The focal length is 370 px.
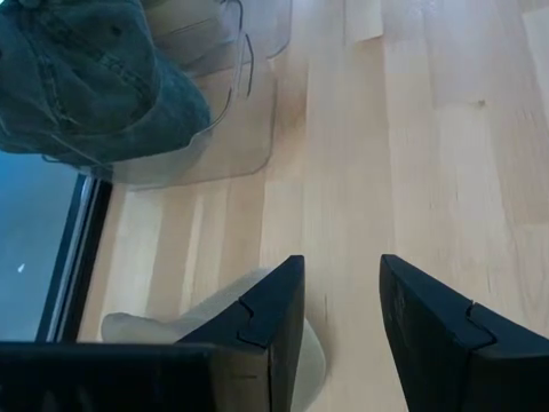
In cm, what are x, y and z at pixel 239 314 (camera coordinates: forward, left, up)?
(7.1, 0.7, -2.0)

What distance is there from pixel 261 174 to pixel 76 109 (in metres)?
0.196

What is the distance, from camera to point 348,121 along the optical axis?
40.5cm

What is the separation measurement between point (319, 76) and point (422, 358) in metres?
0.420

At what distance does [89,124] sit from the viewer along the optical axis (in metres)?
0.393

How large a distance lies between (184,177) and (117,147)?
0.285ft

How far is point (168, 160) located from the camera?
0.465 meters

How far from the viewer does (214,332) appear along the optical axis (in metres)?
0.064

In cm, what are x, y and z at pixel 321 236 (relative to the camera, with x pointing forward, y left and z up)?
(36.9, -4.8, -3.0)

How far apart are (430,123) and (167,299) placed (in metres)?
0.340

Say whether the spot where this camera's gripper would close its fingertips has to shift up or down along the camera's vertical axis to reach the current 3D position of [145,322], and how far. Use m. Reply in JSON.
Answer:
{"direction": "down", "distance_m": 0.088}

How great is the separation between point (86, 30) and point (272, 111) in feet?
0.678

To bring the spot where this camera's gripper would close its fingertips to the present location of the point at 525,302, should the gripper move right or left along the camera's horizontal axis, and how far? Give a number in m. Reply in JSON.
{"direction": "right", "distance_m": 0.177}

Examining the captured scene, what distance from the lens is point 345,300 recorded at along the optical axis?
335 millimetres

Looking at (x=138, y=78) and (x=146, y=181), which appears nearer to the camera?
(x=138, y=78)

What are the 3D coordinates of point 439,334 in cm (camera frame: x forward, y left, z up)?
(6.3, -2.9, -2.3)

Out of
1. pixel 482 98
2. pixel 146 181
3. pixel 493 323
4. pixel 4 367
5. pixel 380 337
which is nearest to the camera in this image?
pixel 4 367

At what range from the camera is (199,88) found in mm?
527

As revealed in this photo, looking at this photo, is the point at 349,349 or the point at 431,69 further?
the point at 431,69

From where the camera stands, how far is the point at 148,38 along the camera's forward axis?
1.310ft

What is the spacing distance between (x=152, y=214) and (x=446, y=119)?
36.2cm

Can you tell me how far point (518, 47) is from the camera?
1.146ft

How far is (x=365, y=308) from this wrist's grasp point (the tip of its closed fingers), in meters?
0.236

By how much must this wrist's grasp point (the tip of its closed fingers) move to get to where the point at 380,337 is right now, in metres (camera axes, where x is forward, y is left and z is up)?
(0.202, -0.072, -0.092)

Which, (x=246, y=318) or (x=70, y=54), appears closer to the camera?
(x=246, y=318)

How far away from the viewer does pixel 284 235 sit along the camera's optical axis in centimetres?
38.8

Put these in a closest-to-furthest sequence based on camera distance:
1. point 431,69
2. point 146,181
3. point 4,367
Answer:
1. point 4,367
2. point 431,69
3. point 146,181
